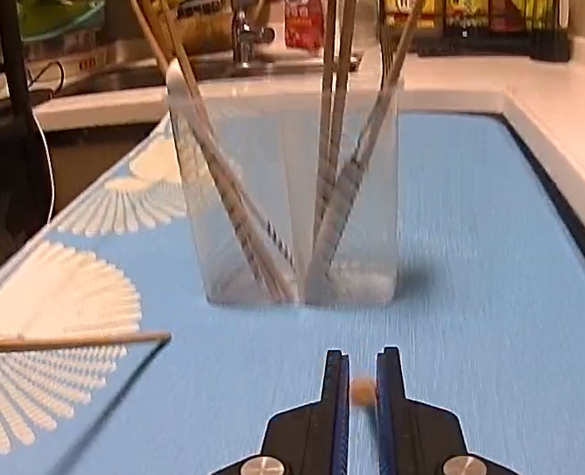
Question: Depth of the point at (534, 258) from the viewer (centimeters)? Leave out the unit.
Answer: 40.6

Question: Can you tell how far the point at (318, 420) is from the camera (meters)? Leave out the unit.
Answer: 0.097

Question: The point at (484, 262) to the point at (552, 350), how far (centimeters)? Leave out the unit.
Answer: 11.5

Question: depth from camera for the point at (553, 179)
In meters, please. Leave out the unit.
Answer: 0.512

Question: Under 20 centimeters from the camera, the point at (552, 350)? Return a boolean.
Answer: false

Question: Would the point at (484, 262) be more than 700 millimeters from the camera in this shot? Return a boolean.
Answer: false

